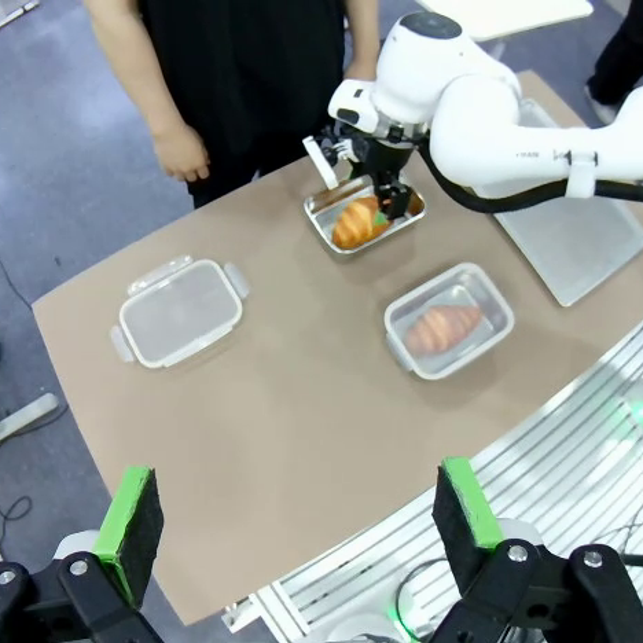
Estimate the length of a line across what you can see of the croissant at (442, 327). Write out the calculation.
Actual size ≈ 6.7 cm
Edges: (430, 309), (454, 345)
Size in the image = √((454 − 430)² + (345 − 309)²) = 43 px
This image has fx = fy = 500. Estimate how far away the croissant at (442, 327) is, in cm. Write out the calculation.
Distance = focal length × actual size / size in the image = 500 × 6.7 / 43 = 77.9 cm
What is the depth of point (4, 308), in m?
1.74
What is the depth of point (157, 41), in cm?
66.8
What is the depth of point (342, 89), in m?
0.61
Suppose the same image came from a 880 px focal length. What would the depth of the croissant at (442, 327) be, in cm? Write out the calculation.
Distance = focal length × actual size / size in the image = 880 × 6.7 / 43 = 137.1 cm
